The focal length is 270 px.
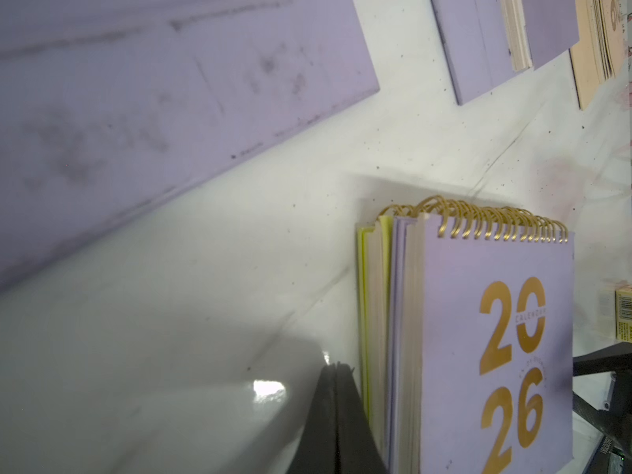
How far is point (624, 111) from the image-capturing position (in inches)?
15.60

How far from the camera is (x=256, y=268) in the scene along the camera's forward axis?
0.09m

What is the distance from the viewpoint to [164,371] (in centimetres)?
7.3

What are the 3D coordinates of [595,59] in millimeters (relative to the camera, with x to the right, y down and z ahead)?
(324, -193, 277)

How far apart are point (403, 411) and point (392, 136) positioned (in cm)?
10.1

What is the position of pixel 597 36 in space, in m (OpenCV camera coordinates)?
(0.329, -0.219, 0.277)

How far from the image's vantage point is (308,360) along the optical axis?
0.10m

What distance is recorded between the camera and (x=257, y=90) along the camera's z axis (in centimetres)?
8.2

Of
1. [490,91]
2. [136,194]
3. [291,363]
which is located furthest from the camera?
[490,91]

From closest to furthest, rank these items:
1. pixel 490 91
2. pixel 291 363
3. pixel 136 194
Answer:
pixel 136 194
pixel 291 363
pixel 490 91

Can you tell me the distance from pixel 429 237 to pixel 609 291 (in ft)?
1.49

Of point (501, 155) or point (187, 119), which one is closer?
point (187, 119)

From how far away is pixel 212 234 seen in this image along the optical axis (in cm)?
7.8

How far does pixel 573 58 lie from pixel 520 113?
16.2 cm

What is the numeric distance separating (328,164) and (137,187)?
0.190 feet

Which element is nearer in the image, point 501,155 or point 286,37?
point 286,37

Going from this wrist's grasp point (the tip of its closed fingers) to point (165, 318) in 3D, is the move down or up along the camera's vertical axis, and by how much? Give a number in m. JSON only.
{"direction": "up", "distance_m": 0.029}

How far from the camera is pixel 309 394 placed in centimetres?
9.5

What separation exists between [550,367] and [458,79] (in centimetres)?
16.1

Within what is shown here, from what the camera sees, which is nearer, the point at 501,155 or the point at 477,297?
the point at 477,297

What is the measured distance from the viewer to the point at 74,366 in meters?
0.06

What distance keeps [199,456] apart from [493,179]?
0.19 m

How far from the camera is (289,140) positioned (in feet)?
0.29

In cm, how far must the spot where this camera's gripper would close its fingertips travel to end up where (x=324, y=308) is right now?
2.5

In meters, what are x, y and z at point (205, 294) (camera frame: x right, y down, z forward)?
(-0.031, 0.015, 0.078)

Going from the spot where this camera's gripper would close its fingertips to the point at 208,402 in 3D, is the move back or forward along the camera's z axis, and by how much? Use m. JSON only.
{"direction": "back", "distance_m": 0.017}

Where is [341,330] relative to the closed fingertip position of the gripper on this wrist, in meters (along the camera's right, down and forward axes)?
(0.002, -0.015, 0.006)
